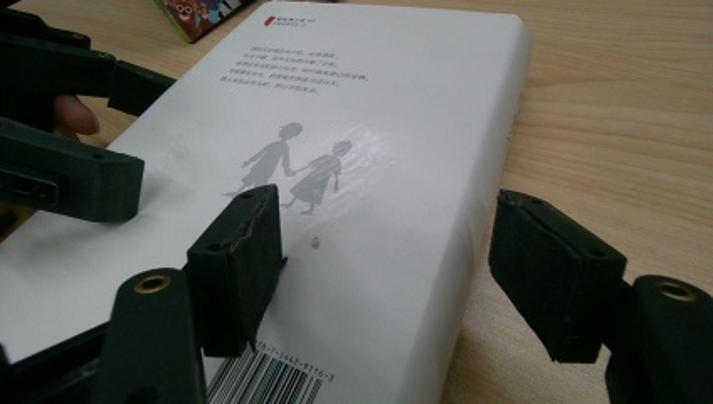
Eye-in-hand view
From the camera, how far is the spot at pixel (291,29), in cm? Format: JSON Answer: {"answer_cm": 18.9}
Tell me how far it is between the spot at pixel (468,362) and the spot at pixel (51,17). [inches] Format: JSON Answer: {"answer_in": 19.1}
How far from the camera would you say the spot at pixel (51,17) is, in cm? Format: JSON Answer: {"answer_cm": 36.5}
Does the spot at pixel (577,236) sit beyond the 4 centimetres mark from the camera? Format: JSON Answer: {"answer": true}
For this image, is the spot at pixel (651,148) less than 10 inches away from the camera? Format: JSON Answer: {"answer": true}
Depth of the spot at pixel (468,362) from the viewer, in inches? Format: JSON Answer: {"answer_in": 4.6}
